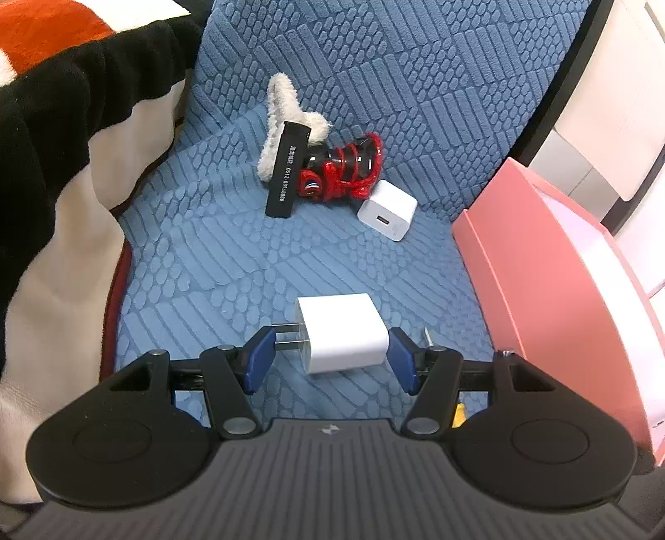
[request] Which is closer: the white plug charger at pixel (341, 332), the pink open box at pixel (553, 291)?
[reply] the white plug charger
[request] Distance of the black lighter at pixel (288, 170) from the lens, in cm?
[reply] 25.8 centimetres
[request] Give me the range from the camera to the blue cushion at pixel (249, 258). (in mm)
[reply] 234 millimetres
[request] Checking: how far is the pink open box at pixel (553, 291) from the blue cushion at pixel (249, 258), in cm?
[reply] 25.2 centimetres
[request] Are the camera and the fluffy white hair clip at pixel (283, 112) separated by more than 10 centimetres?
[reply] yes
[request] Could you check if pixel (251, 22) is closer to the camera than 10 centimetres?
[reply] no
